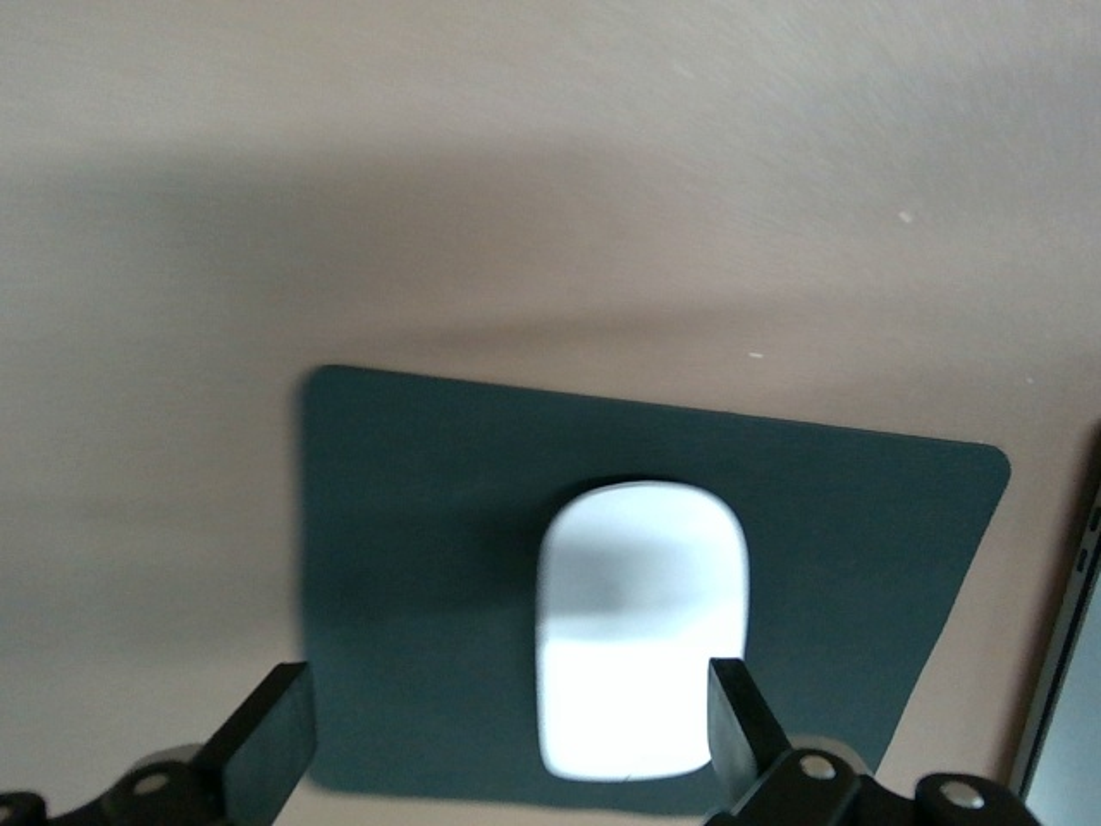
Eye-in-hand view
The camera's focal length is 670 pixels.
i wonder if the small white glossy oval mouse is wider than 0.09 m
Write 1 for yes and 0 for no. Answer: 0
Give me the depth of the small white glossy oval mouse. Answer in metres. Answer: About 0.193 m from the camera.
